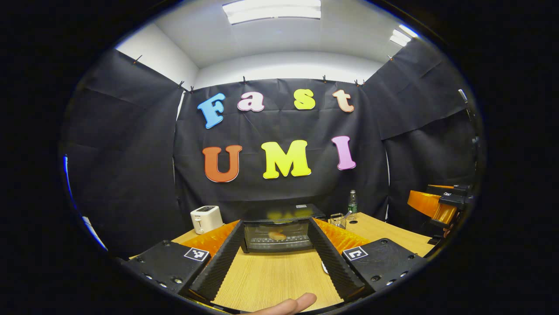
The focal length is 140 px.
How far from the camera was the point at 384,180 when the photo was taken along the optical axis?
0.845m

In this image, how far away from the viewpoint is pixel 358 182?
3.021 feet

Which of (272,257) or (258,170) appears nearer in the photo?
(272,257)

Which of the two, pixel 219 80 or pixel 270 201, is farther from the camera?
pixel 219 80

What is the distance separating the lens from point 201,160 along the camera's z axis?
94.2 centimetres

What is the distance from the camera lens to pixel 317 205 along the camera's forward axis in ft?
2.960

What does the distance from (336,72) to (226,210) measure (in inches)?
78.32

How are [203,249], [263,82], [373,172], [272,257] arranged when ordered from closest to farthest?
1. [203,249]
2. [272,257]
3. [373,172]
4. [263,82]

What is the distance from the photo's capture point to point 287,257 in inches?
15.86

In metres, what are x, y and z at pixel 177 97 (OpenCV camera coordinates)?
(-0.873, -0.628, 0.872)

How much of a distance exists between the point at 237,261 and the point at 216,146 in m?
0.855

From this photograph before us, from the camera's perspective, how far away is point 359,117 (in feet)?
3.396

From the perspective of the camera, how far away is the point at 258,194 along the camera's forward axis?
2.997 feet

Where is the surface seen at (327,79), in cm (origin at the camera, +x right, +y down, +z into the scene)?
(54.7, -101.1, 121.5)

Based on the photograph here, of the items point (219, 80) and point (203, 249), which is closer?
point (203, 249)

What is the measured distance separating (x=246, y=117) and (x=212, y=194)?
0.698 metres

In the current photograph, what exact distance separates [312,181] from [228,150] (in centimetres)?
64.7

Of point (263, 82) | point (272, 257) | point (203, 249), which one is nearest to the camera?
point (203, 249)

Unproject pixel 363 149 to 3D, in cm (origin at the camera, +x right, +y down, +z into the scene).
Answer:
(70.1, -10.1, 97.9)

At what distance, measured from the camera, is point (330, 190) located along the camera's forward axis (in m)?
0.917

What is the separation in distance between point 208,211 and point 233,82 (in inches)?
51.58

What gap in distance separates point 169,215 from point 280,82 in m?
1.561

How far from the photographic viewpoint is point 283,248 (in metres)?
0.426
